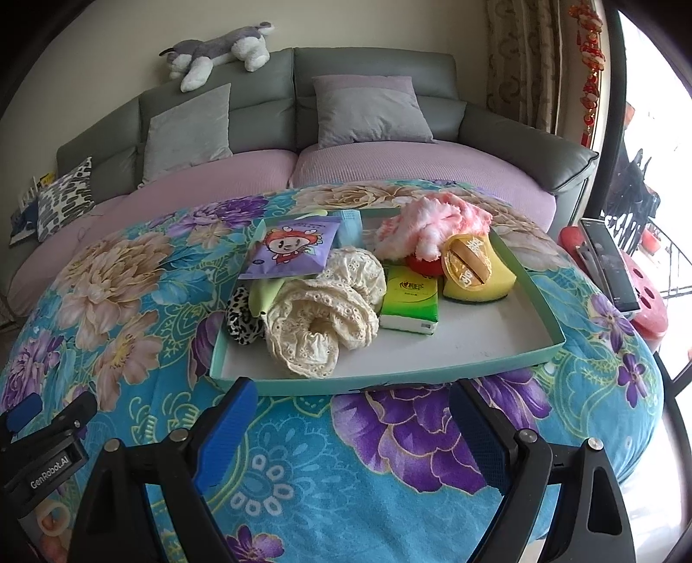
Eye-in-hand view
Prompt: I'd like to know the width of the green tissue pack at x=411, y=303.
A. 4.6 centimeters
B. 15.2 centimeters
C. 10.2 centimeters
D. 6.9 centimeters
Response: A. 4.6 centimeters

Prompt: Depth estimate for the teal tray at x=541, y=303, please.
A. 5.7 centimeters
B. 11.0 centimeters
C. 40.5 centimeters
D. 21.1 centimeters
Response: D. 21.1 centimeters

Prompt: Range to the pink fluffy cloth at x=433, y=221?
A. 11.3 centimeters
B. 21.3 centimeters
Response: B. 21.3 centimeters

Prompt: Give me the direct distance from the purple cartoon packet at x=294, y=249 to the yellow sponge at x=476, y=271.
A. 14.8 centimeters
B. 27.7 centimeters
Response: A. 14.8 centimeters

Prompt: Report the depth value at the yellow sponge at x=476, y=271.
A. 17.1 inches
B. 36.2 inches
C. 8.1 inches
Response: C. 8.1 inches

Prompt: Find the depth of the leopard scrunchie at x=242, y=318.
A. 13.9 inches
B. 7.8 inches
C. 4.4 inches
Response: B. 7.8 inches

